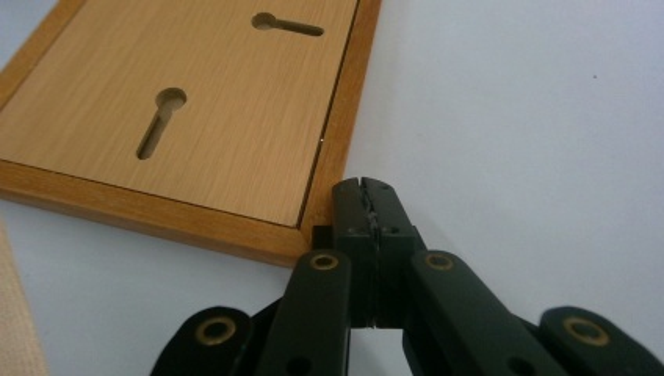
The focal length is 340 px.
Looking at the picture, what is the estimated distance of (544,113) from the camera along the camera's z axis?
0.148 meters

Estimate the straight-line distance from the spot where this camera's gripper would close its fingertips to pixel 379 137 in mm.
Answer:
39

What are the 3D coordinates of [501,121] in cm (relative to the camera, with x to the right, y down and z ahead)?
(7.3, -2.8, 14.5)

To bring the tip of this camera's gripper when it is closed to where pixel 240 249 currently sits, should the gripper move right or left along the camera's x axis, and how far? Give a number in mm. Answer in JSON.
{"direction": "left", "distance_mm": 37}

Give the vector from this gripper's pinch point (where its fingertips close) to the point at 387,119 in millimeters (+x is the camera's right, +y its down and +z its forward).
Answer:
(15, -35, 29)

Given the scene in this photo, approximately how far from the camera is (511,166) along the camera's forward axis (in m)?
0.136

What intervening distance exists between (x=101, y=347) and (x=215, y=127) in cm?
7.6

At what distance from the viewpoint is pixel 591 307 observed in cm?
11.7

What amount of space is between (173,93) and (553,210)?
0.146 metres

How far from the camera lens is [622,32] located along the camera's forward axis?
0.172 meters

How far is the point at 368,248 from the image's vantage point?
73 mm

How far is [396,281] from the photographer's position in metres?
0.074

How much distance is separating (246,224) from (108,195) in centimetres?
4.1

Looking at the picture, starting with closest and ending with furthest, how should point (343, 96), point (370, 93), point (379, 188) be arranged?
point (379, 188) < point (343, 96) < point (370, 93)

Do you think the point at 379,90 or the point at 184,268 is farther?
the point at 379,90

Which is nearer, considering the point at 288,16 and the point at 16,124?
the point at 16,124

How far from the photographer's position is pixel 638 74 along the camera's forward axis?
16.1 centimetres

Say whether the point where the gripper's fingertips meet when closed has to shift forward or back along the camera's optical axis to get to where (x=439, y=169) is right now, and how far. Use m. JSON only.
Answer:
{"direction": "forward", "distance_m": 0.021}

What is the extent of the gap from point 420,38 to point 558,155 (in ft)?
0.262

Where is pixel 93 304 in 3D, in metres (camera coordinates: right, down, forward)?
(-0.076, 0.037, 0.107)

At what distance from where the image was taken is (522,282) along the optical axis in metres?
0.118

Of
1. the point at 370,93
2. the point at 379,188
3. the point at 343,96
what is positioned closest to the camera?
the point at 379,188

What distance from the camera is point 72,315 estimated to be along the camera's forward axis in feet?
0.347

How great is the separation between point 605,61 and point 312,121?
15.2cm

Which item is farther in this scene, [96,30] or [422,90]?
[422,90]

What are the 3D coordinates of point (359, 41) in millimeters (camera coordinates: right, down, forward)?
(11, -55, 129)

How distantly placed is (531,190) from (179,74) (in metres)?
0.138
